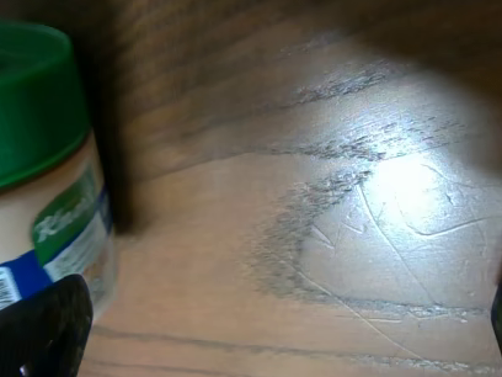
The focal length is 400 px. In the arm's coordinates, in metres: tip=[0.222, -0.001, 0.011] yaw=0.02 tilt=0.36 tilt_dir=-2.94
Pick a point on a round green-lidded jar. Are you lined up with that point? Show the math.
Round green-lidded jar: pixel (4, 222)
Where the gripper would land: (318, 245)
Offset right in the picture ≈ -0.059 m
Offset up in the picture ≈ 0.023 m
Picture right, in the arm's axes = (cos(yaw), sin(yaw)) = (cos(0.02), sin(0.02)) = (1.000, 0.020)
Picture up, in the arm's axes = (-sin(yaw), cos(yaw)) = (-0.020, 1.000)
Move = offset right * picture right + offset up * picture up = -0.059 * (1.000, 0.020) + 0.023 * (-0.020, 1.000) = (-0.059, 0.022) m
Target = tip + move = (0.222, -0.001) + (-0.059, 0.022) = (0.163, 0.021) m
Distance to move = sqrt((-0.059)^2 + 0.022^2) = 0.063 m
Lined up (within 0.02 m)? 0.063 >= 0.02, so no
